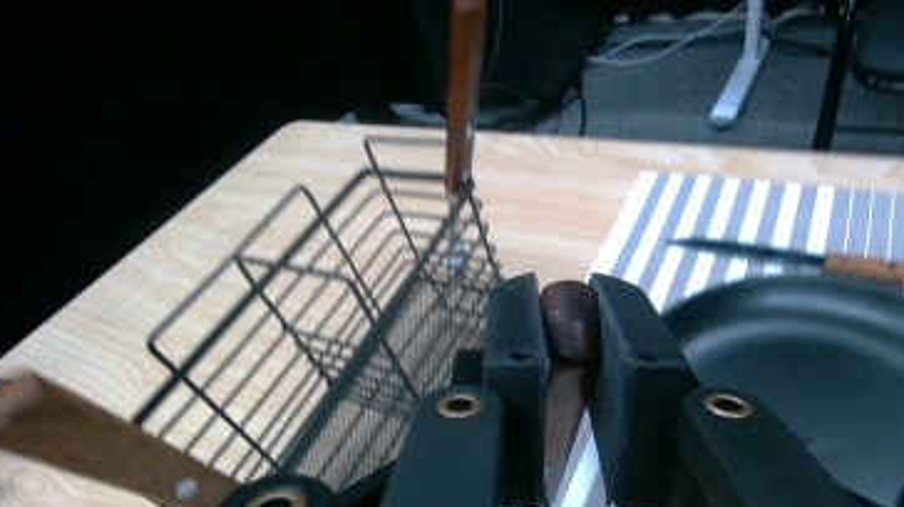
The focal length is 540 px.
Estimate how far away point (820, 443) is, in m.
0.275
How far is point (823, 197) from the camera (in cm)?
40.3
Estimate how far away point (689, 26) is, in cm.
198.5
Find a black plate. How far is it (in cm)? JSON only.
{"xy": [897, 391], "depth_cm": 28.2}
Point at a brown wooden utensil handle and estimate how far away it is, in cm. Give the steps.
Position in the image: (60, 431)
Edges: (97, 477), (117, 419)
Size in the image = √((117 − 97)² + (477 − 419)²) = 61 px
Physical size ≈ 1.5 cm
Distance from the camera = focal length × physical size ÷ size in the image = 540 × 1.5 ÷ 61 = 13.3 cm
